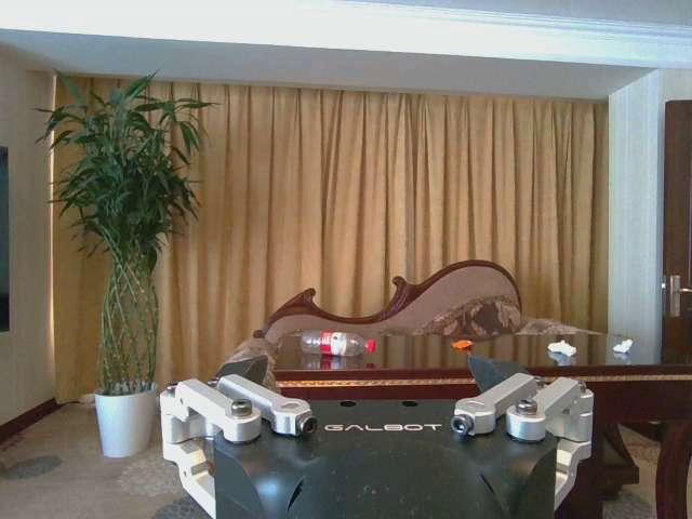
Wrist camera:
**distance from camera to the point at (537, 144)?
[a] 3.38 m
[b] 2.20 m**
a

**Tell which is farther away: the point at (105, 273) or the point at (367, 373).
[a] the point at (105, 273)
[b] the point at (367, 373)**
a

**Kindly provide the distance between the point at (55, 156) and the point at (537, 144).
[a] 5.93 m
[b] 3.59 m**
b

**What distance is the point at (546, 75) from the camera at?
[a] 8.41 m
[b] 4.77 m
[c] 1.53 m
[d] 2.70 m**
d

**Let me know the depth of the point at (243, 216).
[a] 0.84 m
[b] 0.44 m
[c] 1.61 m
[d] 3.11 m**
d

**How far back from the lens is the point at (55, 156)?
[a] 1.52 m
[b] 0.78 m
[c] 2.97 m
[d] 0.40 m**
c

